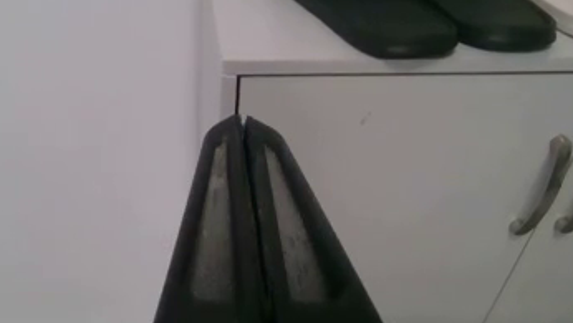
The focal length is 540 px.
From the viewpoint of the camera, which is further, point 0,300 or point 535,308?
point 0,300

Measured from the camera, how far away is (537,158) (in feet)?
1.12

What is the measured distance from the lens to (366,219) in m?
0.34

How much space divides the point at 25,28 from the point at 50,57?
3.3 centimetres

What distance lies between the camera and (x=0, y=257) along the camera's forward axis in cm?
60.2

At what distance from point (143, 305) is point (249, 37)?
51.7cm

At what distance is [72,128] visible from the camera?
519mm

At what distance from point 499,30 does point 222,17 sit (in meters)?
0.14

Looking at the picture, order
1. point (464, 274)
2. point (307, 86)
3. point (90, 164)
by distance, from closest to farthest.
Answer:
point (307, 86)
point (464, 274)
point (90, 164)

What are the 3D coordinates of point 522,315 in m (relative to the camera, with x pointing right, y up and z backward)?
(0.176, -0.117, -0.442)

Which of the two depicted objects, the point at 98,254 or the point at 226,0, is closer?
the point at 226,0

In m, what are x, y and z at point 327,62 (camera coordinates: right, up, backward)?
(0.018, 0.049, -0.270)

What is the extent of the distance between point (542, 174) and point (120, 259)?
0.47 meters

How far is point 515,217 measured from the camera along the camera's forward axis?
36.9cm

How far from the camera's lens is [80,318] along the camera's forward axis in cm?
69.1

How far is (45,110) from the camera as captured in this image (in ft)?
1.65

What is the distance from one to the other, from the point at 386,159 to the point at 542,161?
0.319 ft

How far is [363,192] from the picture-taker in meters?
0.33

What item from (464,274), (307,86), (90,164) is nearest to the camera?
(307,86)

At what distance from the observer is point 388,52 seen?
0.893 ft

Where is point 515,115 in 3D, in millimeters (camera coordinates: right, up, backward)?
(122, 25, -316)

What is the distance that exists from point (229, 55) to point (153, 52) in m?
0.25

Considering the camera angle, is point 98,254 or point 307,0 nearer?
point 307,0
